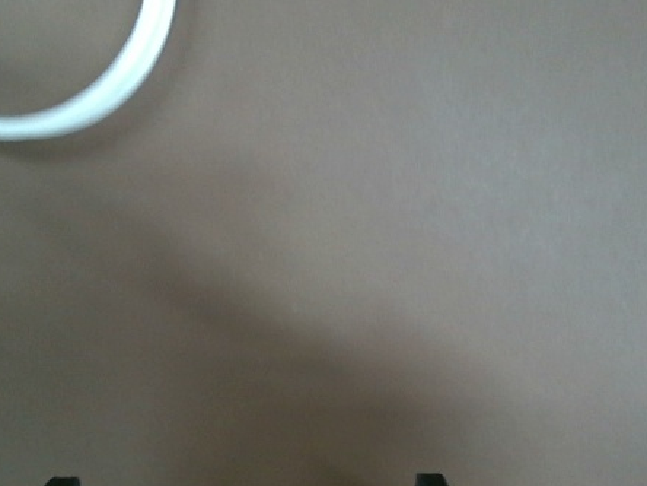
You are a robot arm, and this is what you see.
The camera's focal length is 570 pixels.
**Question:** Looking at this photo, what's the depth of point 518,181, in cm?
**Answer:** 29.9 cm.

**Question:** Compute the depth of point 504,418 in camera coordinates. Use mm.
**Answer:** 322 mm.

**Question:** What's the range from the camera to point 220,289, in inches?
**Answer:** 11.8 in.

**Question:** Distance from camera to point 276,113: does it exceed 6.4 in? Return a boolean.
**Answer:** True

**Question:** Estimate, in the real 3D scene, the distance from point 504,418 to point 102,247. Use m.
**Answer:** 0.242 m.

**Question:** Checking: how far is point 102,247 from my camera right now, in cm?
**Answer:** 29.2 cm.

